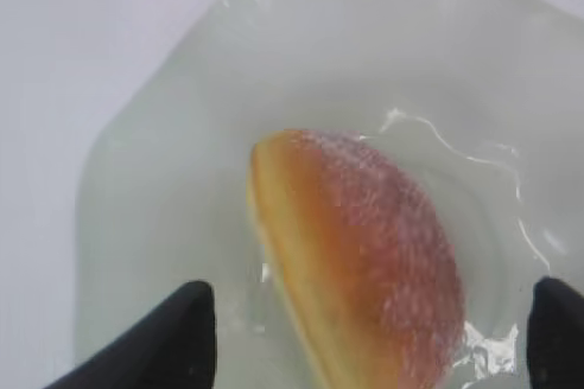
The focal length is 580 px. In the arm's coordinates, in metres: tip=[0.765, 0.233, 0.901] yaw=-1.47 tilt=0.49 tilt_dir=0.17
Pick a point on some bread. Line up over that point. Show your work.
Bread: at (360, 276)
Where the gripper would land: (373, 307)
Error right in the picture ≈ -0.004 m
Error up in the picture ≈ 0.007 m
Picture right, in the arm's axes = (cos(yaw), sin(yaw)) = (cos(-1.47), sin(-1.47)) = (0.101, -0.995)
Picture up, in the arm's axes = (-sin(yaw), cos(yaw)) = (0.995, 0.101)
Move = error right * picture right + error up * picture up = -0.004 * (0.101, -0.995) + 0.007 * (0.995, 0.101) = (0.007, 0.005) m
New position = tip + move = (0.765, 0.233) + (0.007, 0.005) = (0.772, 0.238) m
Distance to move = sqrt(0.007^2 + 0.005^2) = 0.009 m
Already lined up (within 0.02 m)? 0.009 < 0.02, so yes
